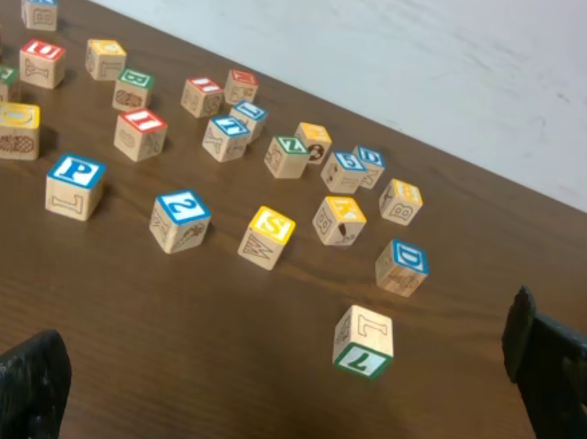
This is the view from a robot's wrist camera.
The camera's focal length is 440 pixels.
On a slide of this picture viewed from its reverse side, which way from the pale-sided cube @ (181, 214) is the yellow-faced cube @ (271, 228), left or right? -> left
If the yellow-faced cube @ (271, 228) and the pale-sided cube @ (181, 214) swapped places, which one would move rightward in the picture, the yellow-faced cube @ (271, 228) or the pale-sided cube @ (181, 214)? -> the pale-sided cube
